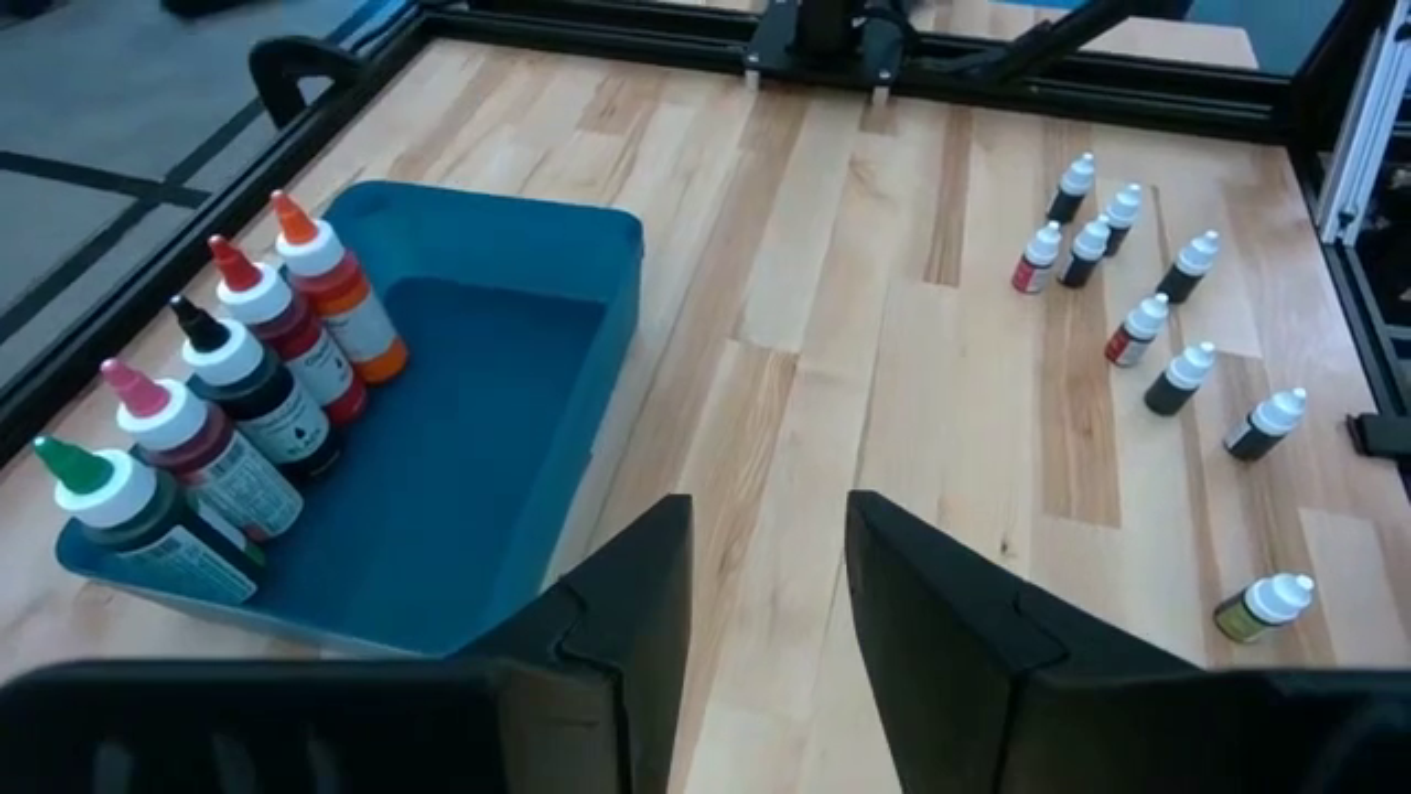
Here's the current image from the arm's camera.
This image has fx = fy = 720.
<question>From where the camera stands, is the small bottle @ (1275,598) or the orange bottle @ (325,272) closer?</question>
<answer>The small bottle</answer>
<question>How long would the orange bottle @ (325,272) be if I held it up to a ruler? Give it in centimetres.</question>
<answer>11.3 centimetres</answer>
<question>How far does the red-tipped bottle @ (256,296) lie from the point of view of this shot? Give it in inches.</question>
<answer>12.8 inches</answer>
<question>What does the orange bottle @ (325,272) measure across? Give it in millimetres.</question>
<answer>31 millimetres</answer>
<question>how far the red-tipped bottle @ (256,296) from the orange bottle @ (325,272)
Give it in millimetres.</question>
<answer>35 millimetres</answer>
